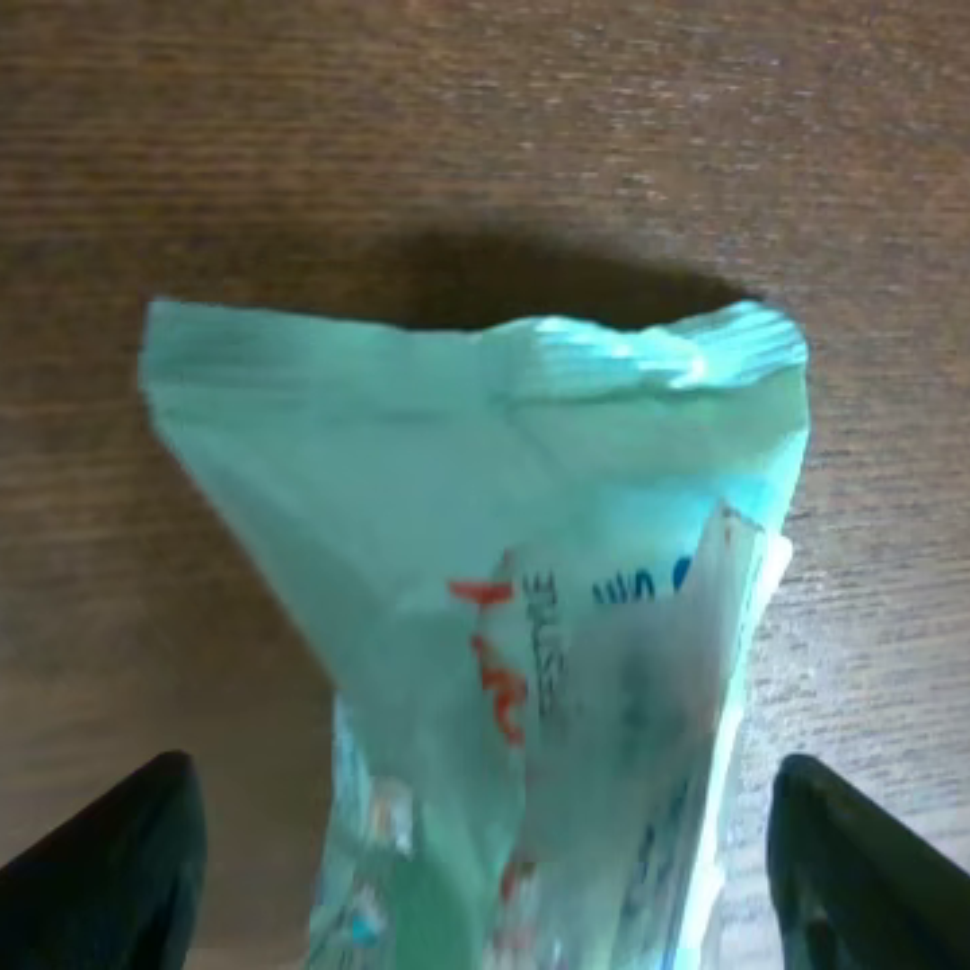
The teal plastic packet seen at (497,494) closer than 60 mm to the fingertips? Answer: yes
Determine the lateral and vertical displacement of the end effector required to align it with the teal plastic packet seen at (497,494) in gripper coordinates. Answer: right 3 mm / up 26 mm
